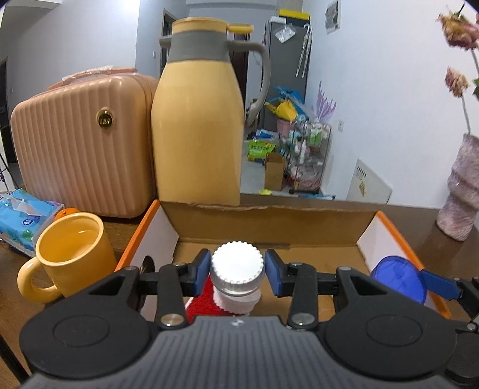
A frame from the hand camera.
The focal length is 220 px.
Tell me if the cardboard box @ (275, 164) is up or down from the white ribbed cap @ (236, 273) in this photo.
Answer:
up
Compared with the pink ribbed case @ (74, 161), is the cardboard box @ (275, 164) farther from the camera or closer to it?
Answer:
farther
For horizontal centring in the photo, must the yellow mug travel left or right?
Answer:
right
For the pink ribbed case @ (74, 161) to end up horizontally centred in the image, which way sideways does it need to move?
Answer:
right
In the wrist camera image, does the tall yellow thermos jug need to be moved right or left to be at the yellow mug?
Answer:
left
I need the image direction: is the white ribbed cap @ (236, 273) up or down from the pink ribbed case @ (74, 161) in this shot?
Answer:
down
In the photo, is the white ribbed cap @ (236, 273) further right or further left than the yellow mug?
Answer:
right
